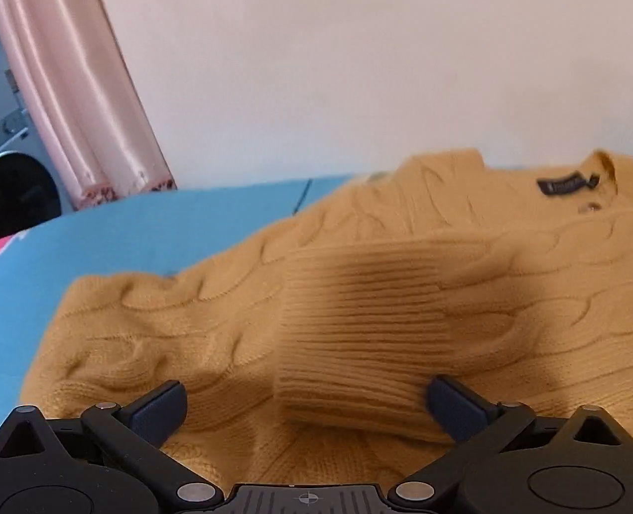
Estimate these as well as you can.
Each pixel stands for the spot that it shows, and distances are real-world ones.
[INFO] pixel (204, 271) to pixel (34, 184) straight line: 61.6 in.
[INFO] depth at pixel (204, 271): 8.2 in.
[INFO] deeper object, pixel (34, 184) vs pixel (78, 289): Pixel (34, 184).
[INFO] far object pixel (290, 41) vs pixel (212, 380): Pixel (290, 41).
